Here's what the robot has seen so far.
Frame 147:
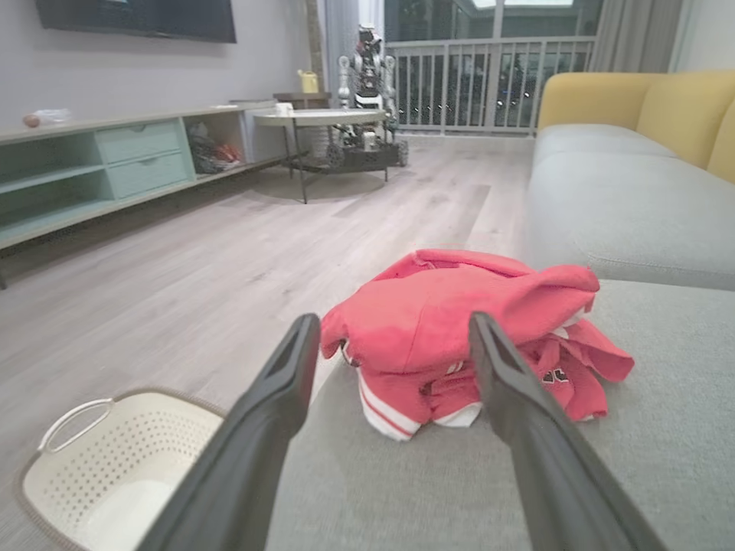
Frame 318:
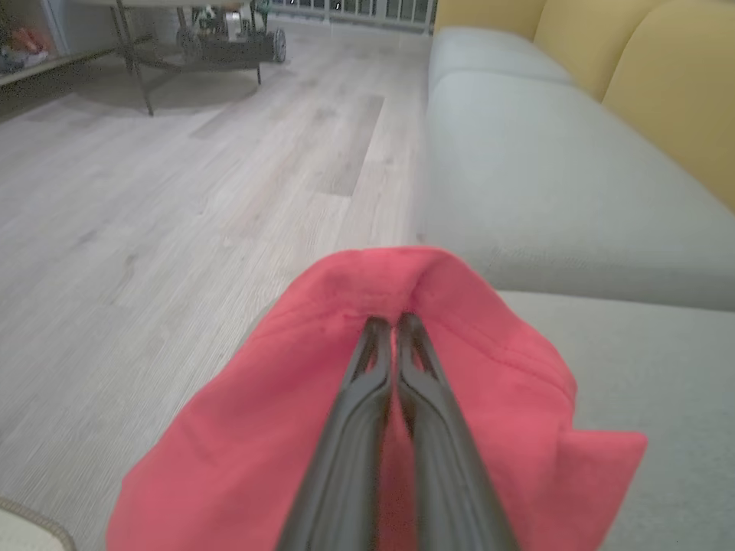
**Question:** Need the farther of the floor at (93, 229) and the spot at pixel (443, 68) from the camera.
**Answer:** The spot at pixel (443, 68).

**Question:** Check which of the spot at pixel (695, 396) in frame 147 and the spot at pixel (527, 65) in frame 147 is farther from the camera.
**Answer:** The spot at pixel (527, 65) in frame 147.

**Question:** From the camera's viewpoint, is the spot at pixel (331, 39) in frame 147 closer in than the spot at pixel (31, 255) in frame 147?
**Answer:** No.

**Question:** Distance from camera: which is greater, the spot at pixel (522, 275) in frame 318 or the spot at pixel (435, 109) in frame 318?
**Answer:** The spot at pixel (435, 109) in frame 318.

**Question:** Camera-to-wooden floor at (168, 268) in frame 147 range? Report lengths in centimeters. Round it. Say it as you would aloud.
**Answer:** One hundred forty-nine centimetres.

